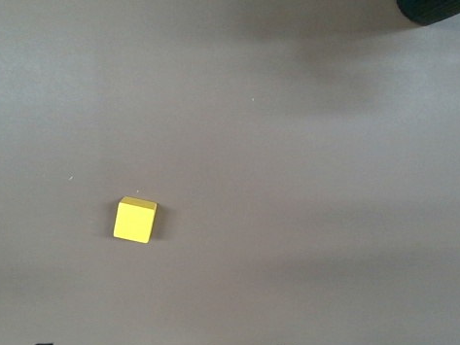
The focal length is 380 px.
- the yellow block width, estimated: 5.0 centimeters.
